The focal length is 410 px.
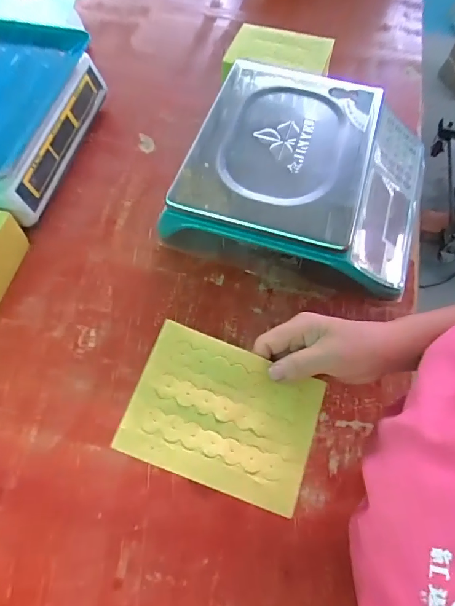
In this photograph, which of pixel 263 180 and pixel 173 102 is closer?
pixel 263 180

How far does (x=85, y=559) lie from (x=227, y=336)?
0.281 m

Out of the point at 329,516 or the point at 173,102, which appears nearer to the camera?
the point at 329,516

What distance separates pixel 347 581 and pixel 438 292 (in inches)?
55.66

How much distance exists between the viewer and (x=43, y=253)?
583 mm

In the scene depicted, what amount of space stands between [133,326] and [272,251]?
0.201m

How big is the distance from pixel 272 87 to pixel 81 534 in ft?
2.046

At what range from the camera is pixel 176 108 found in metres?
0.734

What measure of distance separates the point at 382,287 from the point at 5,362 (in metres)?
0.474

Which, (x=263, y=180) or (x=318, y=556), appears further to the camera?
(x=263, y=180)

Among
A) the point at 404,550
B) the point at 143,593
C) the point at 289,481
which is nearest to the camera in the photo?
the point at 404,550

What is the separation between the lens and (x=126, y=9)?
3.037ft

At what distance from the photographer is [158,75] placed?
0.746m

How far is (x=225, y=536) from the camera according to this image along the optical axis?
42.7 cm

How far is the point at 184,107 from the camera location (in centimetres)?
74.1

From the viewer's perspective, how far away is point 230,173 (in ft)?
1.702

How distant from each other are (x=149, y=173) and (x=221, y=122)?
15.4 cm

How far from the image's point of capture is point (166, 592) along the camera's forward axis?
404 mm

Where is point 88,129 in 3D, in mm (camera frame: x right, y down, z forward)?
(-233, -292, 696)

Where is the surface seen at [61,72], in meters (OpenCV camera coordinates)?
(-0.251, -0.348, 0.625)

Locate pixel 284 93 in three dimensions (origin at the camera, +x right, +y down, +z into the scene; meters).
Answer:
(0.084, -0.307, 0.605)

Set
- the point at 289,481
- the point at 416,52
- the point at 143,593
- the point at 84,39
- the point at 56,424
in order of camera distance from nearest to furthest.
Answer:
1. the point at 289,481
2. the point at 143,593
3. the point at 56,424
4. the point at 84,39
5. the point at 416,52

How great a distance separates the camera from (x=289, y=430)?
36.7 cm
